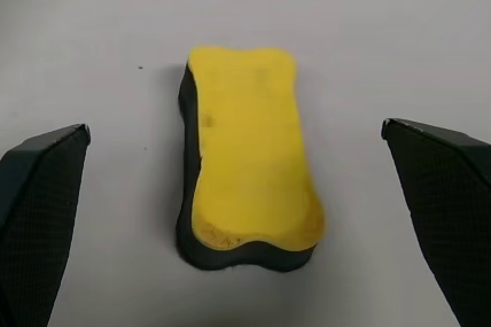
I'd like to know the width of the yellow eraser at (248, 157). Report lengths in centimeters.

It's about 3.2cm across.

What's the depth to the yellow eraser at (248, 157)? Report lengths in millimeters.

Maybe 118mm.

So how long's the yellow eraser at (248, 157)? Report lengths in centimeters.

Somewhere around 6.3cm.

